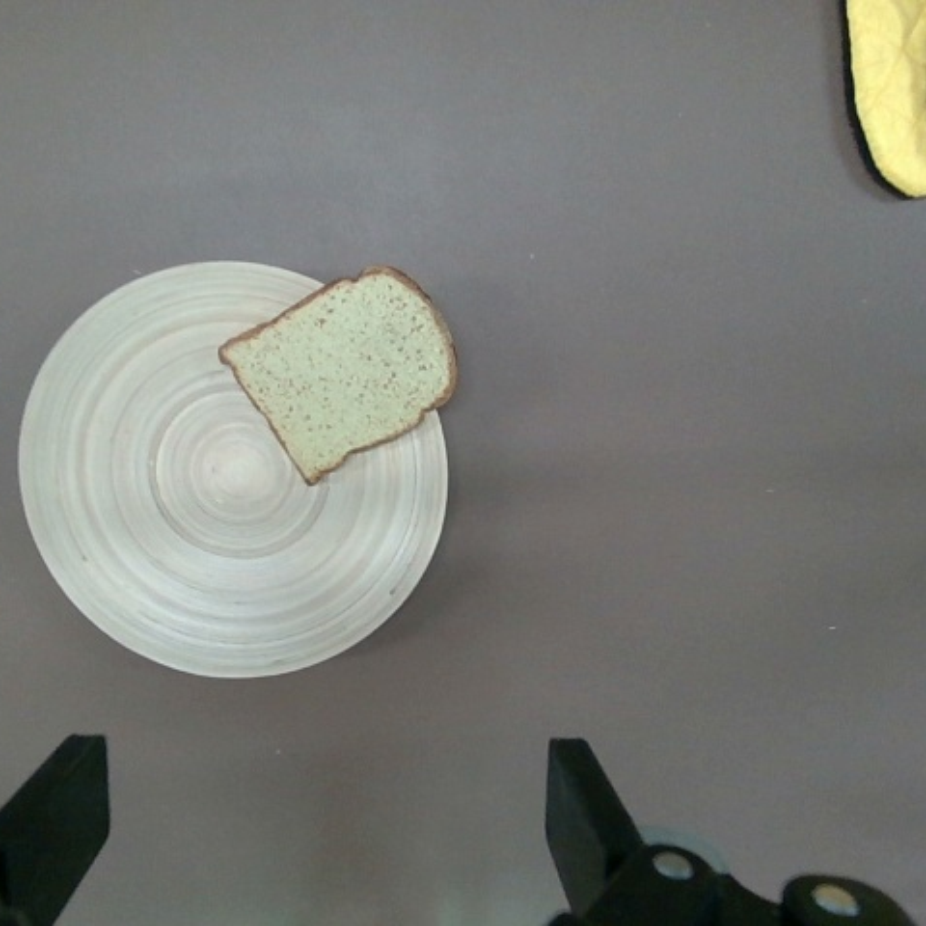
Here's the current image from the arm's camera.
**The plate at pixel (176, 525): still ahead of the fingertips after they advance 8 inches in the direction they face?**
yes

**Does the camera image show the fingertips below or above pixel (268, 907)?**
above

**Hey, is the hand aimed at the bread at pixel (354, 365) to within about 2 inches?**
no

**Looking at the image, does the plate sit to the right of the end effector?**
no

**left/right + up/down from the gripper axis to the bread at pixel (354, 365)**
left: 0.3 inches, up: 4.0 inches

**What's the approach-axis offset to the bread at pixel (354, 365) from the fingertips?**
about 13.4 inches

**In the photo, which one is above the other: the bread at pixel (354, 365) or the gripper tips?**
the bread at pixel (354, 365)

